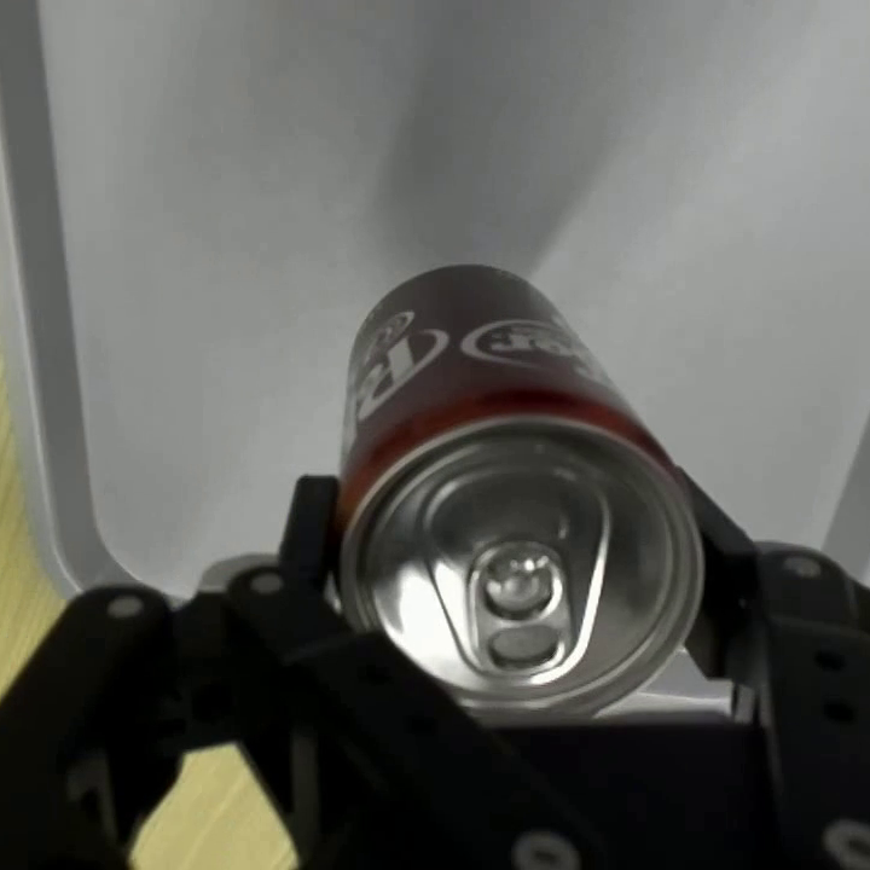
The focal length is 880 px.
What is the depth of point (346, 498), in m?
0.141
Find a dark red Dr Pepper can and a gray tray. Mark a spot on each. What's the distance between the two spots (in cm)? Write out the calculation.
Dark red Dr Pepper can: pixel (518, 551), depth ≈ 13.5 cm
Gray tray: pixel (760, 173), depth ≈ 25.5 cm
Offset in the image plane ≈ 13.3 cm
Depth offset = 25.5 - 13.5 = 12.0 cm
Straight-line distance = √(offset in the image plane² + depth offset²) = √(13.3² + 12.0²) = 17.9 cm
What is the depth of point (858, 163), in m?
0.250
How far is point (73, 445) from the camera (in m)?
0.325
